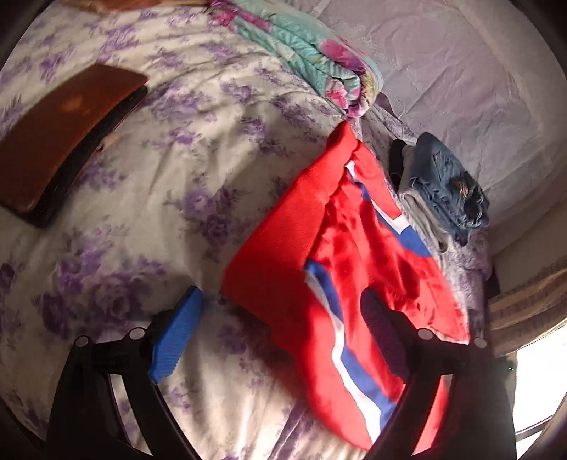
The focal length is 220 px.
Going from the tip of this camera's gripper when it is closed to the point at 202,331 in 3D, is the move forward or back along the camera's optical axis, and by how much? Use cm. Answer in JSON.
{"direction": "back", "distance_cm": 3.4}

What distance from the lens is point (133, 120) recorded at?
121 mm

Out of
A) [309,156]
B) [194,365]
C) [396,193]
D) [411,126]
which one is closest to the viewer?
[194,365]

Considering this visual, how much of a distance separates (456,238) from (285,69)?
1.724ft

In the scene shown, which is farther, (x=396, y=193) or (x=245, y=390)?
(x=396, y=193)

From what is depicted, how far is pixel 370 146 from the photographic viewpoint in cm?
41.0

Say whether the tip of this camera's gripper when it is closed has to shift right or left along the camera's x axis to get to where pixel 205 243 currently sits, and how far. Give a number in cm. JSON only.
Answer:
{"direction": "left", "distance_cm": 4.3}

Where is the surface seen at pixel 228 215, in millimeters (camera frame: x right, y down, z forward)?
(-34, -11, 137)

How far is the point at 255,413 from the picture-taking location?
90 millimetres

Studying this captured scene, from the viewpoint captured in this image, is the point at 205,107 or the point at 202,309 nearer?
the point at 202,309

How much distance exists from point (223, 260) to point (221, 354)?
53 millimetres

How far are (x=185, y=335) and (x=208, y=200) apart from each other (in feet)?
0.271

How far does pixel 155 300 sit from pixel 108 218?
1.99 inches

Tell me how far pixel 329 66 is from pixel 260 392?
1.560ft

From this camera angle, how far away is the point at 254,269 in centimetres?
11.6

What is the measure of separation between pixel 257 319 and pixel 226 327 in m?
0.019

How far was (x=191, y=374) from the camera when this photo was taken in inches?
3.20

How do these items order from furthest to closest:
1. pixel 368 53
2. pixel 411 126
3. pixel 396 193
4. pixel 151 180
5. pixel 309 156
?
pixel 411 126 > pixel 368 53 > pixel 396 193 > pixel 309 156 > pixel 151 180

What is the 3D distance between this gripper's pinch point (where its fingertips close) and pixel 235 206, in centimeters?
6.2

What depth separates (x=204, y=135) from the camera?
15.3 cm

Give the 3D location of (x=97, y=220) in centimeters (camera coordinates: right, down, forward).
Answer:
(-9.5, -0.6, 8.3)

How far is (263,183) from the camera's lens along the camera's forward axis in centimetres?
16.9

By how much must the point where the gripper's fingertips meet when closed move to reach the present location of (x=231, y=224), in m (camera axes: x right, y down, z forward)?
(-0.031, -0.040, 0.005)

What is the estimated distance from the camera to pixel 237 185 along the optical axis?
152 mm

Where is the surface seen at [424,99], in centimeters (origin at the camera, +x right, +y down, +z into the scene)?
(51.9, -48.4, 55.7)

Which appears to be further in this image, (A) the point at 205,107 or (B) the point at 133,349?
(A) the point at 205,107

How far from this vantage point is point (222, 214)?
134mm
